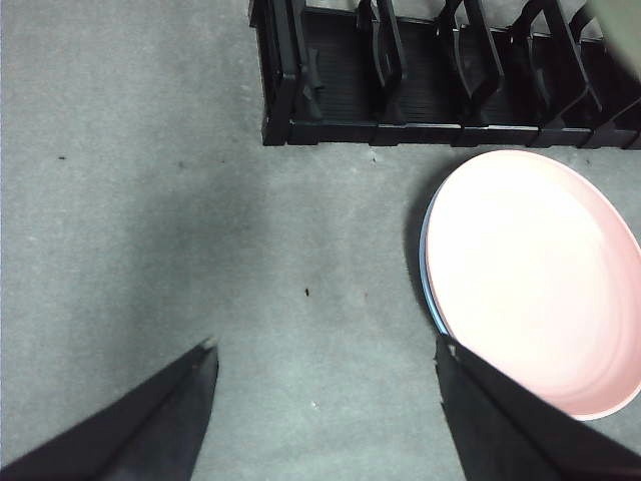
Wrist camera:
Pixel (90, 430) is how far from the camera?
Options: 4.4 cm | 8.0 cm
Answer: 8.0 cm
Next: pixel (288, 436) or pixel (397, 196), which is closer to the camera?
Options: pixel (397, 196) | pixel (288, 436)
Answer: pixel (288, 436)
More than 90 cm between the camera and pixel (530, 296)?
Options: No | Yes
Answer: No
Which one is more in the foreground, pixel (616, 222) or pixel (164, 327)?
Options: pixel (616, 222) | pixel (164, 327)
Answer: pixel (164, 327)
How far away does pixel (509, 142) sit from the point where this was shot?
Options: 40.3 cm | 179.6 cm | 85.1 cm
Answer: 40.3 cm
Let me check the distance from pixel (288, 436) to pixel (397, 196).
Options: 12.6 cm | 43.5 cm | 28.8 cm | 19.0 cm
Answer: 19.0 cm
